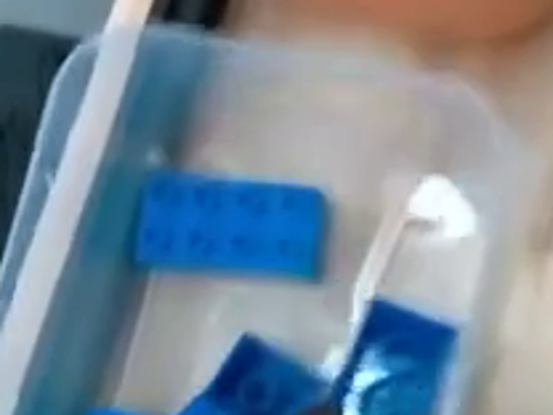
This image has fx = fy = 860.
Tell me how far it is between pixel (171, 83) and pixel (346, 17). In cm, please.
7.1cm.
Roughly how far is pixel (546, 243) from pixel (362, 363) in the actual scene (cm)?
8.3cm.
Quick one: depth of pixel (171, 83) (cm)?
33.8cm.
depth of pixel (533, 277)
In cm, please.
30.2cm.
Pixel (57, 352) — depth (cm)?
31.7cm.
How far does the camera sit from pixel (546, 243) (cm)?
30.4cm.
